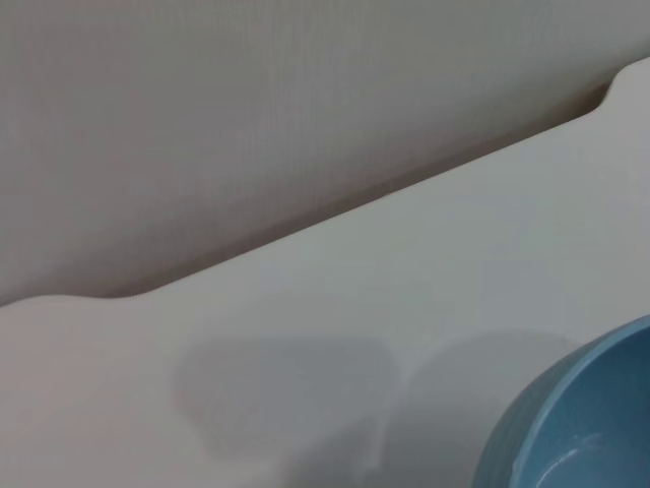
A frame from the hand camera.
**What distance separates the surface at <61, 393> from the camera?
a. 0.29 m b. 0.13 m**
a

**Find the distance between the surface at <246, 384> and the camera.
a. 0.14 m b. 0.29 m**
b

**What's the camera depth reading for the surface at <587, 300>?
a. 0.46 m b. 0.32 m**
b

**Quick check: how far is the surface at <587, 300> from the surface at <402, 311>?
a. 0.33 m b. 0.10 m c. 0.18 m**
b

